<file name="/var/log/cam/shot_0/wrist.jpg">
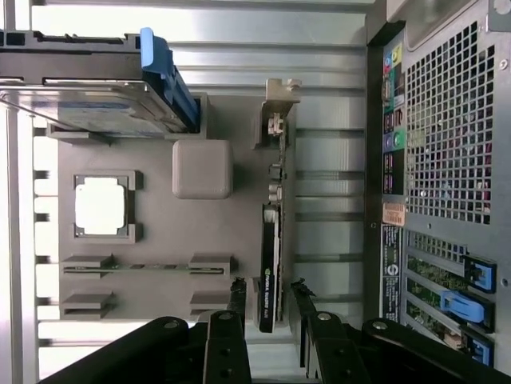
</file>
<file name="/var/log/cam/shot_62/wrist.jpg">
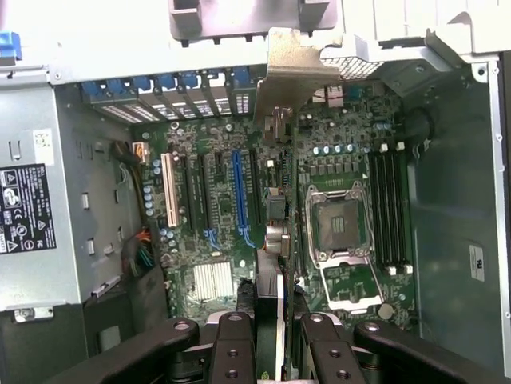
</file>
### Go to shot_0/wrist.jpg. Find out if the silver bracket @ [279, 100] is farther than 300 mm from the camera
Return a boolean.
false

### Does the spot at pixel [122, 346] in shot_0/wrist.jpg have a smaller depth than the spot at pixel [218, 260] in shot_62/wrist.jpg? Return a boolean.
true

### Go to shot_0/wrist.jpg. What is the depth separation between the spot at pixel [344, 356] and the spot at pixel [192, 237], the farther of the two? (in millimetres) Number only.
212

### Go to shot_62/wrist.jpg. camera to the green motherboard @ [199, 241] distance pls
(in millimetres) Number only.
380

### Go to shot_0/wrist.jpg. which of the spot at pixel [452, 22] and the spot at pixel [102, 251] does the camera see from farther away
spot at pixel [102, 251]

